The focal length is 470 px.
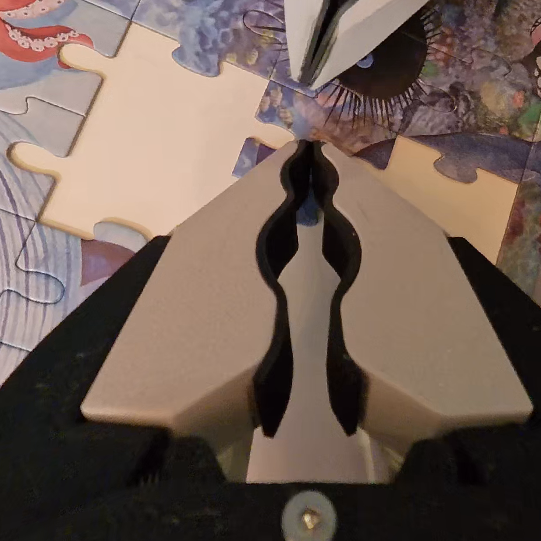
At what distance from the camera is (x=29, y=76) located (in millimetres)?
143

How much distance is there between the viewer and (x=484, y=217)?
0.503 ft

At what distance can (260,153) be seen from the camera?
0.486ft

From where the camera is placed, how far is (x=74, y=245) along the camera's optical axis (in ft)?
0.478

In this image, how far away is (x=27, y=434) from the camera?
0.229 ft

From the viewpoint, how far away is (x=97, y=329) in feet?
0.270

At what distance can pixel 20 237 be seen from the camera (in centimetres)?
14.5

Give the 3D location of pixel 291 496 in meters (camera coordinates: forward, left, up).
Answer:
(0.056, -0.003, -0.024)

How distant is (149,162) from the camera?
0.146m

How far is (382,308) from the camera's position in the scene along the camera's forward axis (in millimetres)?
81

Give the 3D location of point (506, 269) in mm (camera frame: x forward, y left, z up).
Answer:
(154, -81, 2)
